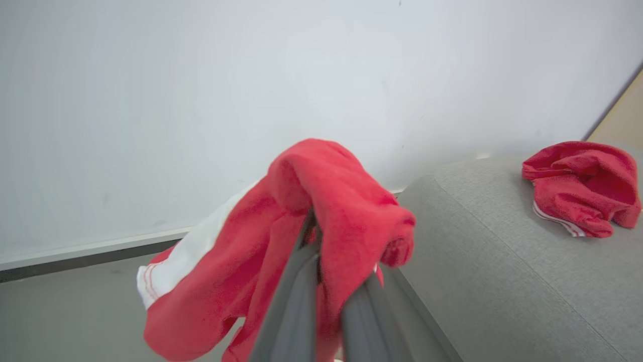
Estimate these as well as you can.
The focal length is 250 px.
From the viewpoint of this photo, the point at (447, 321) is 46.8 centimetres away.
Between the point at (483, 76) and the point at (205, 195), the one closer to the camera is the point at (205, 195).
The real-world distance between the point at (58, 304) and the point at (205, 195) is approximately 38.6 centimetres.
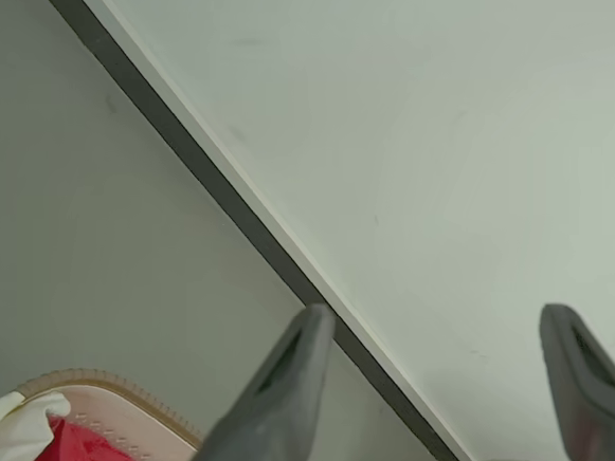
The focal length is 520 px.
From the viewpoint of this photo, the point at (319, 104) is 69.8 centimetres away.
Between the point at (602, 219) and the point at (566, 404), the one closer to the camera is the point at (566, 404).
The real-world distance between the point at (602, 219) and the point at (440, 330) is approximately 31.2 centimetres.
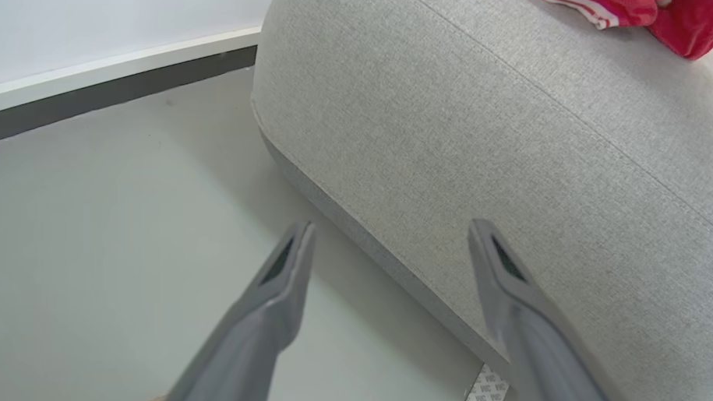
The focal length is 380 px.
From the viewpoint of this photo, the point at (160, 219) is 47.3 centimetres away.
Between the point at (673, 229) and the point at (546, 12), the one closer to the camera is the point at (673, 229).
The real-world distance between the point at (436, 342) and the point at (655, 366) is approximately 25.1 centimetres.
